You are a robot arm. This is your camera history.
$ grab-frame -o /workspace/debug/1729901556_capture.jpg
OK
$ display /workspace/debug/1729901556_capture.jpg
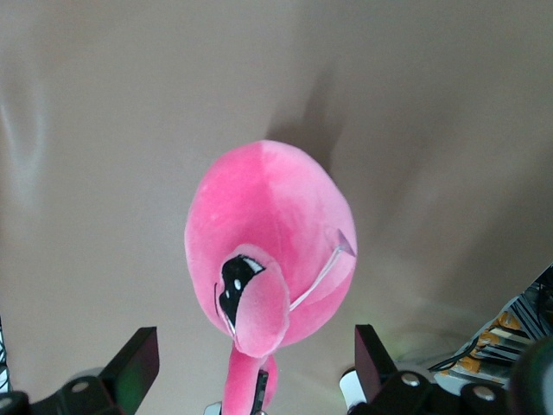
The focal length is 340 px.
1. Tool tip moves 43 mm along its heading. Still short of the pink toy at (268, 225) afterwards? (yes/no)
yes
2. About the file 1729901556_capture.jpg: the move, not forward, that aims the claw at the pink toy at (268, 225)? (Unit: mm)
5 mm right, 41 mm up
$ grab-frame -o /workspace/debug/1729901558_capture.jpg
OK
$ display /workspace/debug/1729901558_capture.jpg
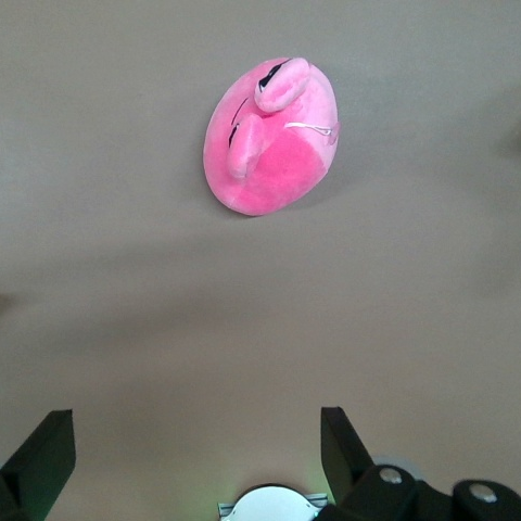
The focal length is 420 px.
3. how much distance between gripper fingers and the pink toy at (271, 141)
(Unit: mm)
339 mm
